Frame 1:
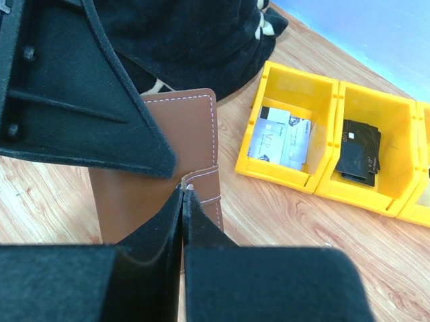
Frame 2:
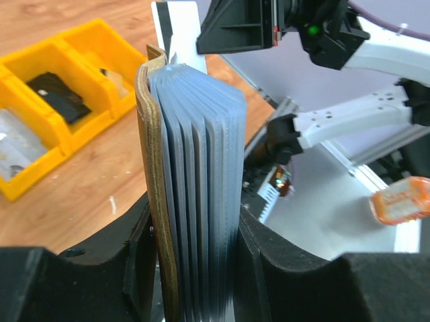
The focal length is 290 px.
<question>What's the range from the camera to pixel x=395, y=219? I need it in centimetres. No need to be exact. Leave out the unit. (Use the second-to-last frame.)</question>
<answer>46</answer>
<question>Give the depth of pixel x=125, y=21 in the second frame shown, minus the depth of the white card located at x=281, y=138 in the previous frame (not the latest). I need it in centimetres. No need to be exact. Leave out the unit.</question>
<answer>25</answer>
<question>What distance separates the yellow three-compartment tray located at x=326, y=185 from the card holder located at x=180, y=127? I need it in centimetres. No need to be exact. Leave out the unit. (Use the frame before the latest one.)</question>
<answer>33</answer>
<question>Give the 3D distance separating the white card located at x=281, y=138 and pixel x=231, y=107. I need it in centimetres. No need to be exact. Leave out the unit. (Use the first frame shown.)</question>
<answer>10</answer>
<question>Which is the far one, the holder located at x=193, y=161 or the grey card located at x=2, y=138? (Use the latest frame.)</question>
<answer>grey card</answer>
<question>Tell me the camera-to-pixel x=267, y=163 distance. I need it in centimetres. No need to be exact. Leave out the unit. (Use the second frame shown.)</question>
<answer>67</answer>
